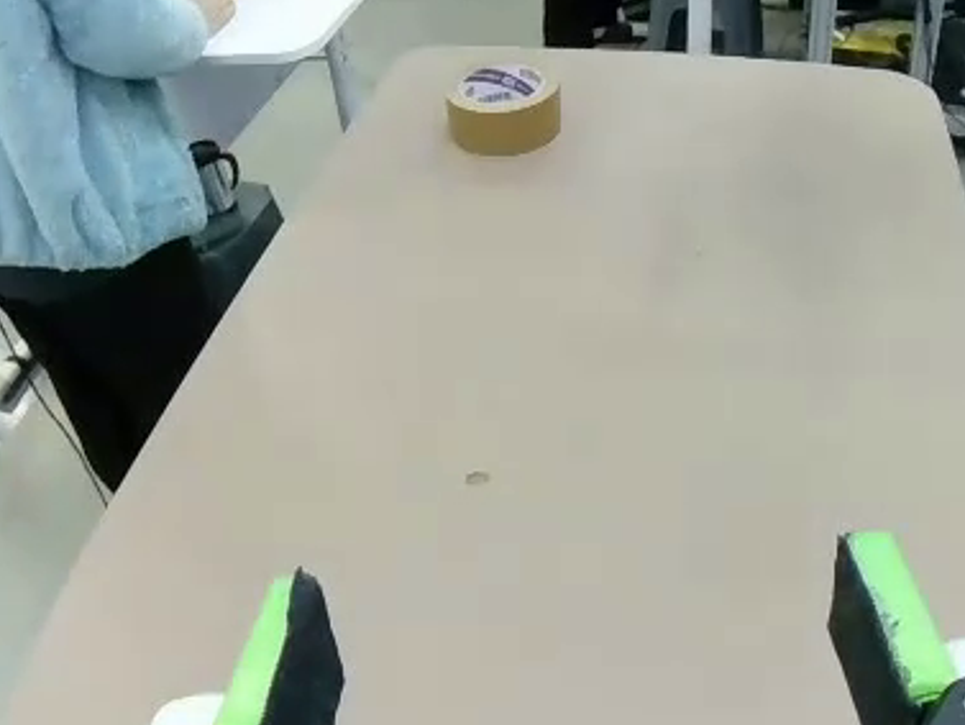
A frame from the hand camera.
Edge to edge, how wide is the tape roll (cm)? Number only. 10.4
